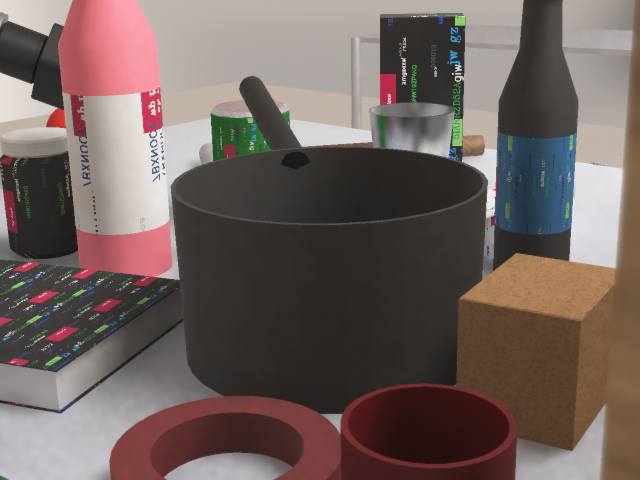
1. From where this photo was taken, how far away is the box near (539, 344)?
(A) 51.7 cm (B) 112.6 cm (C) 245.4 cm (D) 23.7 cm
(A) 51.7 cm
2. From where this photo was taken, how far away is the jar near (38, 193)?
(A) 175.8 cm (B) 82.9 cm
(B) 82.9 cm
3. From where this photo was taken, how far away is the pot near (324, 280)?
(A) 54.3 cm (B) 34.4 cm
(A) 54.3 cm
4. From where this photo was taken, how far away is the spot at pixel (23, 221)?
(A) 83.7 cm (B) 144.1 cm
(A) 83.7 cm
5. From where this photo was taken, how far away is the spot at pixel (191, 343)?
(A) 61.6 cm (B) 41.3 cm
(A) 61.6 cm
6. From where this photo was taken, how far away is the spot at pixel (116, 233)?
(A) 77.9 cm (B) 153.9 cm
(A) 77.9 cm
